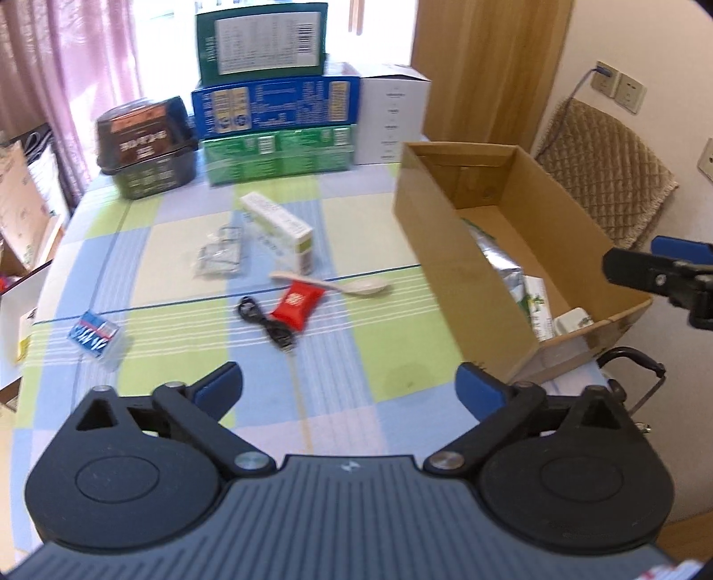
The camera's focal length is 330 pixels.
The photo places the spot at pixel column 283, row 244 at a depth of 413 millimetres.
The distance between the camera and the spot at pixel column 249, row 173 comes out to 555 millimetres.
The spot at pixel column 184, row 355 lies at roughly 350 millimetres from the camera.
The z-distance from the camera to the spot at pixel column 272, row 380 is 343 millimetres.
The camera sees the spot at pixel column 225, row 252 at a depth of 421 millimetres.
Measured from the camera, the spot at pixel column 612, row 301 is 333 millimetres away.
